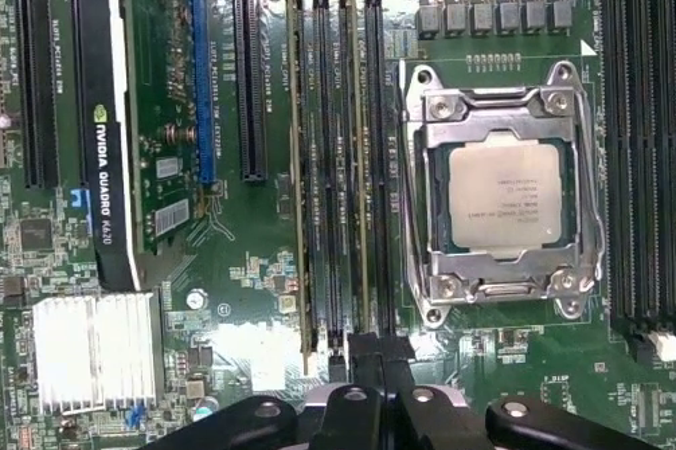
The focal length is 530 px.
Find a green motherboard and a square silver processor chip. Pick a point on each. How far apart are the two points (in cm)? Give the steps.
Green motherboard: at (227, 296), depth ≈ 20.9 cm
Square silver processor chip: at (504, 195), depth ≈ 20.3 cm
Difference in the image plane ≈ 11.4 cm
Depth difference = 20.9 - 20.3 = 0.6 cm
Distance = √(difference in the image plane² + depth difference²) = √(11.4² + 0.6²) = 11.4 cm
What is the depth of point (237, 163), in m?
0.208
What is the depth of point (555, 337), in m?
0.213
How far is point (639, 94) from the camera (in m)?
0.208
